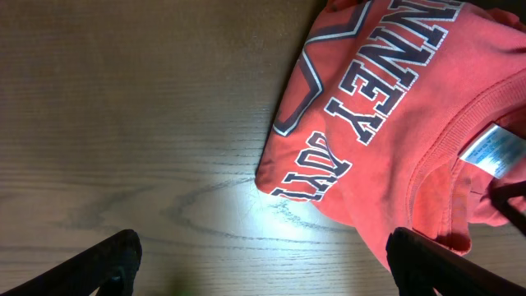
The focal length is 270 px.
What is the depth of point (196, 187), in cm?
27.3
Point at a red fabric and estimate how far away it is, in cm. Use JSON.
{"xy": [406, 186], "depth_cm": 20.1}
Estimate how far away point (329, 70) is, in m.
0.207
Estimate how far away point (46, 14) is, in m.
0.223
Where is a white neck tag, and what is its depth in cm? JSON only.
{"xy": [496, 151], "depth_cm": 18.7}
